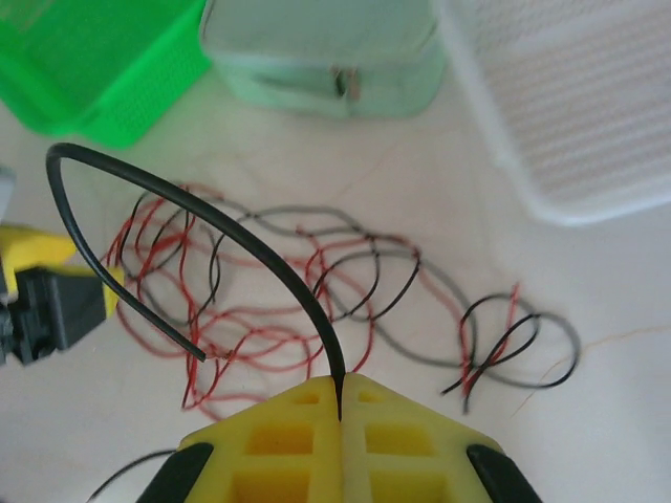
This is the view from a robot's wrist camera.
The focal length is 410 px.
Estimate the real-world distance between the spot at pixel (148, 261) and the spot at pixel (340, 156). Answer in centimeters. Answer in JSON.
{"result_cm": 24.4}

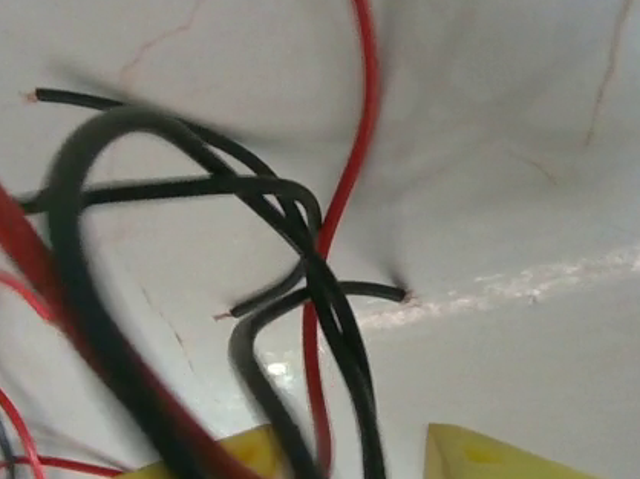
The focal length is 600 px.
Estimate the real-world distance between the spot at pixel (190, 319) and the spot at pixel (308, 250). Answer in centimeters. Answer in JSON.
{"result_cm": 5.2}

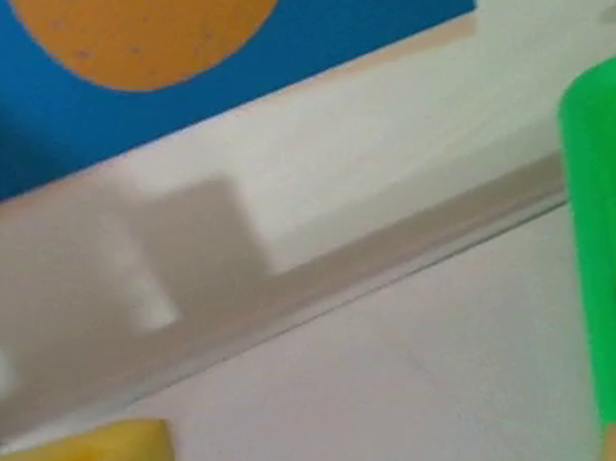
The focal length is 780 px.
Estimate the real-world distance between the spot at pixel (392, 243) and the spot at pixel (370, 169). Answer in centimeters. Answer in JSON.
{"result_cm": 5.8}

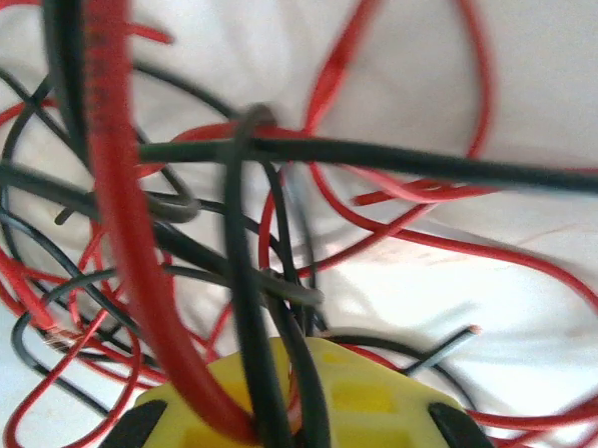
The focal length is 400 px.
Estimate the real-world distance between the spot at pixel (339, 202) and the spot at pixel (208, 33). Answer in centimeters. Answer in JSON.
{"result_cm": 6.1}

